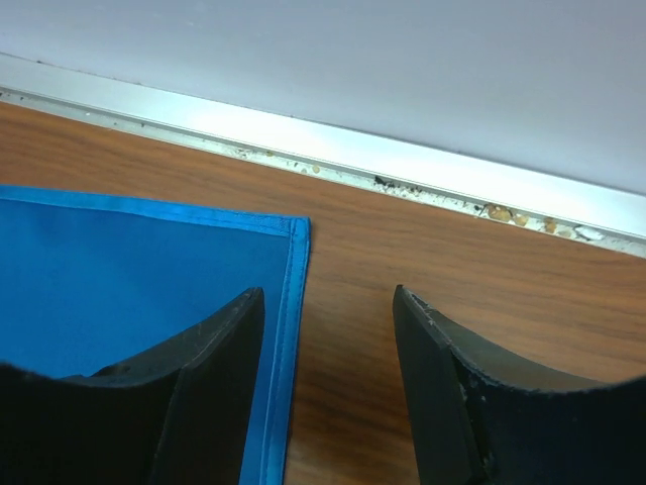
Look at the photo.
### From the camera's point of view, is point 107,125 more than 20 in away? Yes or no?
No.

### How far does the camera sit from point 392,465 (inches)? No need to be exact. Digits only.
6

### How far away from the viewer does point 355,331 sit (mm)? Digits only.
167

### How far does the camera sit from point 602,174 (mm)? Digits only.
190

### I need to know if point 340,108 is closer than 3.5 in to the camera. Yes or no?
No.

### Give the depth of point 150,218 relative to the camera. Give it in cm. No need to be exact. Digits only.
19

